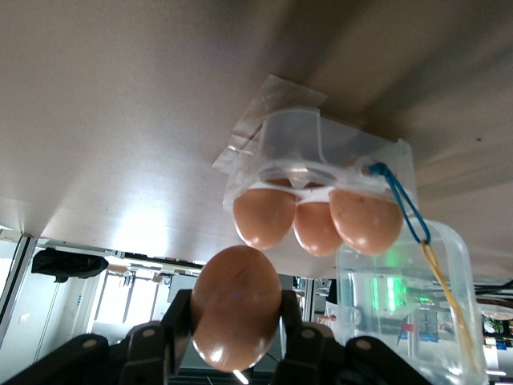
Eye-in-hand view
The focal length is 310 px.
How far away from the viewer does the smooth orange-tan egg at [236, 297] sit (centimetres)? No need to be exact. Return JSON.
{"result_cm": 14}
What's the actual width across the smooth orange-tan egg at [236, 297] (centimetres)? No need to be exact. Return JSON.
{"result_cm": 4}
